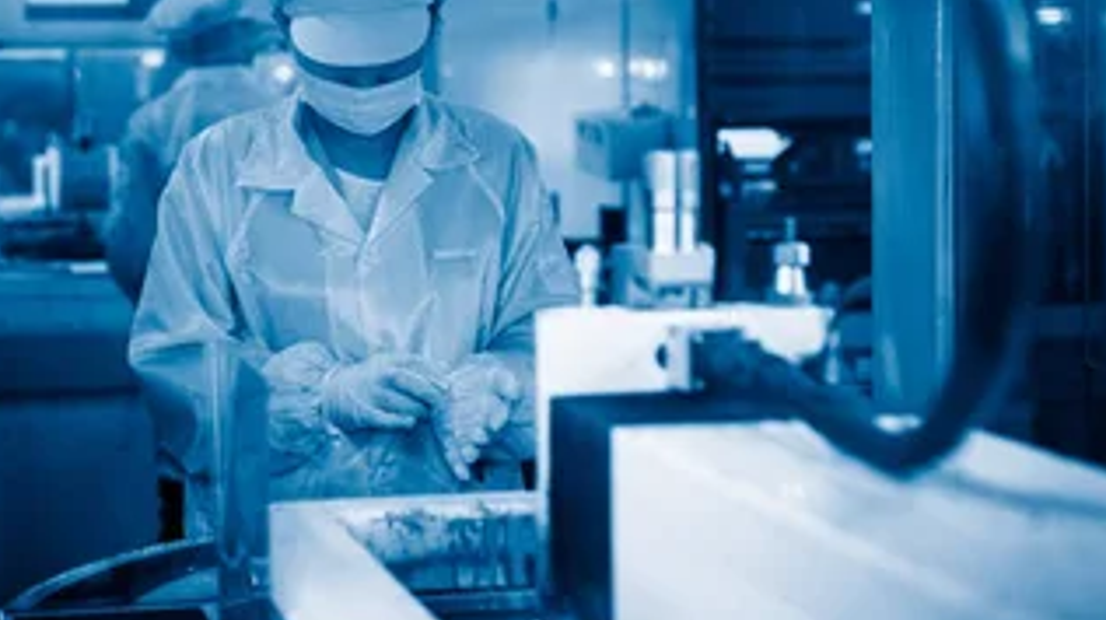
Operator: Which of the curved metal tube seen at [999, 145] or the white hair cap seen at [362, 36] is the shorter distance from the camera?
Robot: Pretty sure it's the curved metal tube.
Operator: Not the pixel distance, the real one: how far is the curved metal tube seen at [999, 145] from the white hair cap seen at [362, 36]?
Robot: Close to 151.9cm.
